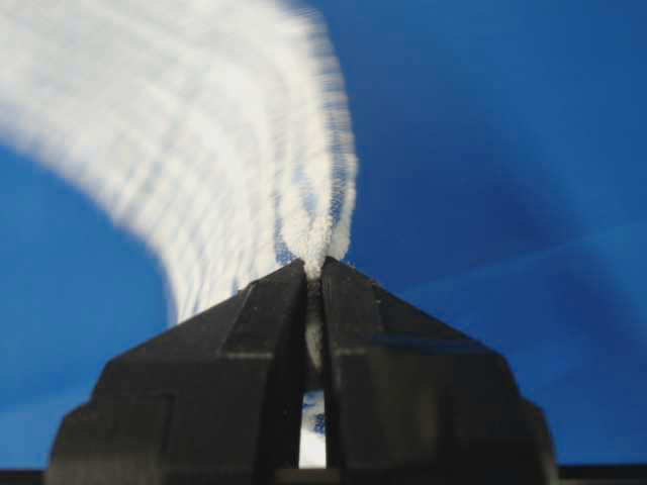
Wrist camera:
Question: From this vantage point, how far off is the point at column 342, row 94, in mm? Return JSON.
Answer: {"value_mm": 371}

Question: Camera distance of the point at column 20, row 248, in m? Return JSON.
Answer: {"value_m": 0.352}

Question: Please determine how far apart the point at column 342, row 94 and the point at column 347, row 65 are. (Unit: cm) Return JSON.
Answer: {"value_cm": 2.2}

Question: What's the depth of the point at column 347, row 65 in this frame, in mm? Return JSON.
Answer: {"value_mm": 380}

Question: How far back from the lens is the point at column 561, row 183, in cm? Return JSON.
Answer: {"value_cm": 32.2}

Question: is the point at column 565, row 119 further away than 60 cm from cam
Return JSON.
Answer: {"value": false}

